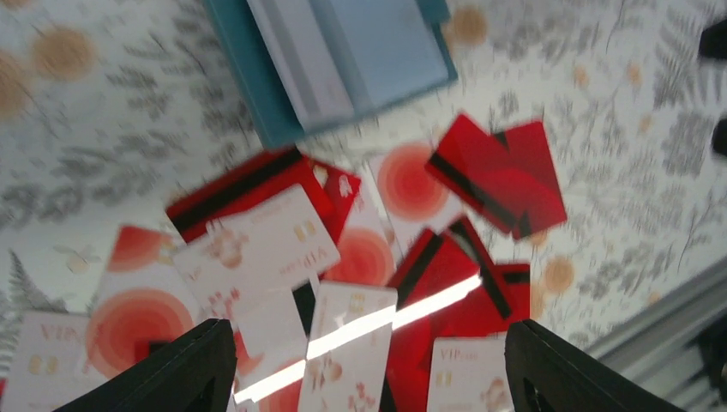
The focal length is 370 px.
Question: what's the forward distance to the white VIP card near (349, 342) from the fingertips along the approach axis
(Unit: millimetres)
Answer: 109 millimetres

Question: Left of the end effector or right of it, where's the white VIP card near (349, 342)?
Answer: left

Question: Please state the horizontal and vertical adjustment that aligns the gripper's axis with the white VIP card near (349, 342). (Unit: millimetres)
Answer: left 14 millimetres, down 111 millimetres

